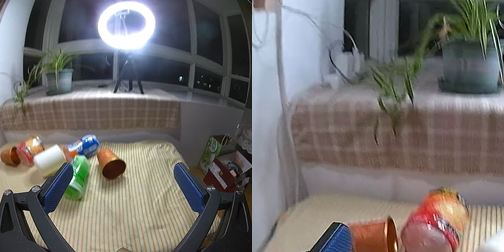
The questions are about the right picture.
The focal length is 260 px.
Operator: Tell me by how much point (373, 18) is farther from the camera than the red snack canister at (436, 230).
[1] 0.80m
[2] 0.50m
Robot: 1
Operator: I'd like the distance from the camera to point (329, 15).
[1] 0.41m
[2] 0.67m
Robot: 2
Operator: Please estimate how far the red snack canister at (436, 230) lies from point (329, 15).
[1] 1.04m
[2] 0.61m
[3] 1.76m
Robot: 2
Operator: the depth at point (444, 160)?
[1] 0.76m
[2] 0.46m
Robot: 2
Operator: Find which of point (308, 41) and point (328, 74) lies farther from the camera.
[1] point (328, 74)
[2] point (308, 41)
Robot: 1
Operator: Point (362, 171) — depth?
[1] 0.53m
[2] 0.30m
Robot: 1
